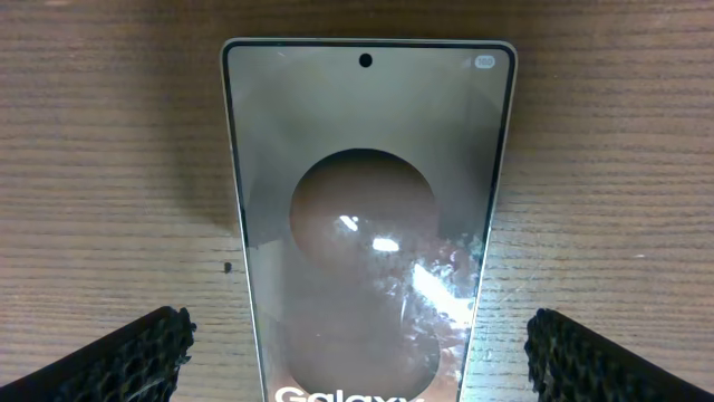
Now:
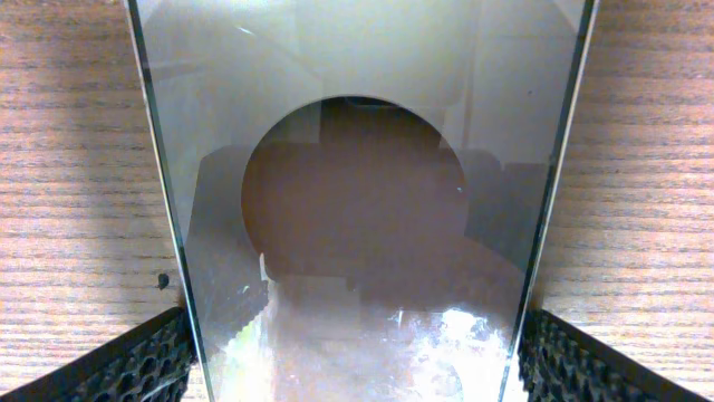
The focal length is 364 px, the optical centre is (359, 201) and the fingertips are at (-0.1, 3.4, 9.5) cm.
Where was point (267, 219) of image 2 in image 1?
[303, 225]
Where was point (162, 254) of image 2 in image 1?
[229, 248]
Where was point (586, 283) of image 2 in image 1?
[527, 270]
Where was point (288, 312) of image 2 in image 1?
[317, 288]
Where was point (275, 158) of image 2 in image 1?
[310, 185]
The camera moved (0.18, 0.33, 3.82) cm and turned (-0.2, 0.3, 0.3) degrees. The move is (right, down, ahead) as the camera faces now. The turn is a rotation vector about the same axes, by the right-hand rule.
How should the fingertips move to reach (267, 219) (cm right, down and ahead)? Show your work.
Same point in image 1: (303, 225)
Lens distortion: small
Without the rotation = (303, 225) rotated by (0.2, -0.3, -0.3) degrees = (301, 224)
Parallax in x = 301 - 267 = 34 px
Pixels from centre = 301 - 359 = -58 px
Depth = (focal length * move right - pixels from centre * move ahead) / parallax = (364 * 0.18 - (-58) * 3.82) / 34 = (65.52 - (-221.56)) / 34 = 287.08 / 34 = 8.4 cm
Right of the camera = (x - centre x) * depth / focal length = (267 - 359) * 8.4 / 364 = -2.1 cm
Down from the camera = (y - centre y) * depth / focal length = (219 - 201) * 8.4 / 364 = 0.4 cm
From the fingertips = (right, down, depth) - fingertips = (-2.1, 0.4, 8.4) - (-0.1, 3.4, 9.5) = (-2.0, -3.0, -1.1) cm
Between the fingers? no
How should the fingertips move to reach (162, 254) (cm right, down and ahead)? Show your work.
Same point in image 1: (229, 248)
Lens distortion: small
Without the rotation = (229, 248) rotated by (0.2, -0.3, -0.3) degrees = (227, 247)
Parallax in x = 227 - 162 = 65 px
Pixels from centre = 227 - 359 = -132 px
Depth = (focal length * move right - pixels from centre * move ahead) / parallax = (364 * 0.18 - (-132) * 3.82) / 65 = (65.52 - (-504.24)) / 65 = 569.76 / 65 = 8.8 cm
Right of the camera = (x - centre x) * depth / focal length = (162 - 359) * 8.8 / 364 = -4.8 cm
Down from the camera = (y - centre y) * depth / focal length = (254 - 201) * 8.8 / 364 = 1.3 cm
From the fingertips = (right, down, depth) - fingertips = (-4.8, 1.3, 8.8) - (-0.1, 3.4, 9.5) = (-4.7, -2.1, -0.7) cm
Between the fingers? no
